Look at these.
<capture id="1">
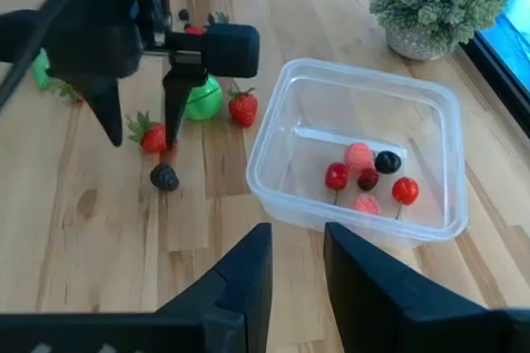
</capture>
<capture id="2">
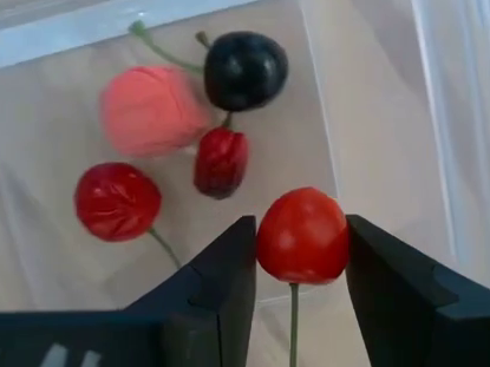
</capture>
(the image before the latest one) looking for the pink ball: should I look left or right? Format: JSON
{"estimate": "right"}
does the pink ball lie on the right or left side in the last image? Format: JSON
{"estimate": "left"}
